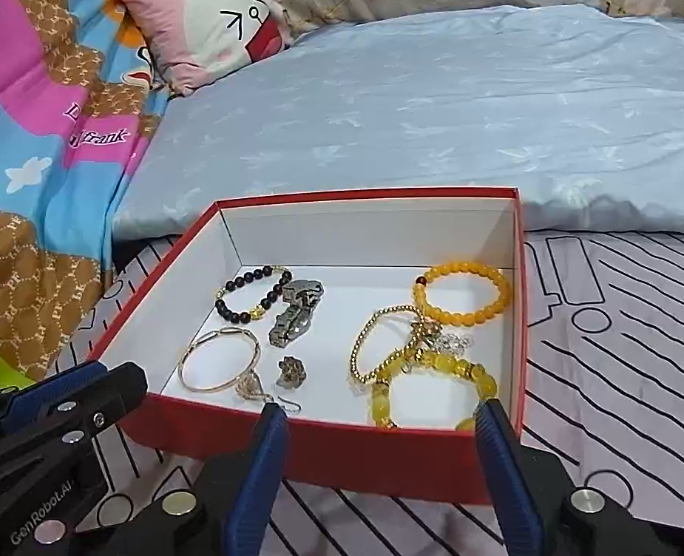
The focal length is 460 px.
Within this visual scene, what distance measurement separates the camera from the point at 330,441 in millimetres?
175

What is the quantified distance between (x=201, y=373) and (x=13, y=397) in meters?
0.162

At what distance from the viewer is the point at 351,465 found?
18.7 centimetres

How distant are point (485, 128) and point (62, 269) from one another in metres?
0.467

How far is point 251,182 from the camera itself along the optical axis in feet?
1.387

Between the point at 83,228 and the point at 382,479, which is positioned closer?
the point at 382,479

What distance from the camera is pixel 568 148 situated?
0.367 metres

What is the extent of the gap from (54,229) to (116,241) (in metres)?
0.082

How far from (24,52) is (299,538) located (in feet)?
2.266

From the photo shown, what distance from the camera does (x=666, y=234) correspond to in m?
0.303

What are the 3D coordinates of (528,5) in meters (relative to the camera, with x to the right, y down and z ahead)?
(0.412, -0.638, 0.861)

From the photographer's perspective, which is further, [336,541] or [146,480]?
[146,480]

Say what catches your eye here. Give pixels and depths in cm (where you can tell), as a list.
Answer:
- chunky bracelet (431, 389)
- box (364, 455): 17.7 cm

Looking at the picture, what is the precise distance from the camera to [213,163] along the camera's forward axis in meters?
0.486

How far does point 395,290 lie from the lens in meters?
0.321

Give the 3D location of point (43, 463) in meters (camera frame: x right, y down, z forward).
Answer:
(-0.073, 0.043, 0.087)

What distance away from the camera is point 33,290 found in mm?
410
